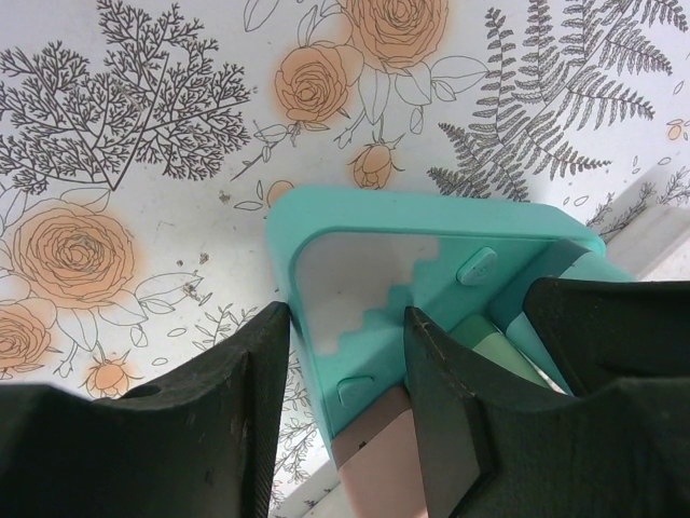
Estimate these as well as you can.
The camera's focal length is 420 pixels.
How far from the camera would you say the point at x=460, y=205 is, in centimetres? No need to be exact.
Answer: Looks like 16 centimetres.
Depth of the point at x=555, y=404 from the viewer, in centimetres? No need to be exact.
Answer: 7 centimetres.
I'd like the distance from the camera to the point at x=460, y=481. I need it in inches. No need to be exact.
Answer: About 3 inches.
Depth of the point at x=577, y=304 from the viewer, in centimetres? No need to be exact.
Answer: Approximately 13 centimetres.
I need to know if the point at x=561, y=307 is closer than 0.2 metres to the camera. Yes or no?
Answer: yes
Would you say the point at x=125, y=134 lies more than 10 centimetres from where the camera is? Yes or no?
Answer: yes
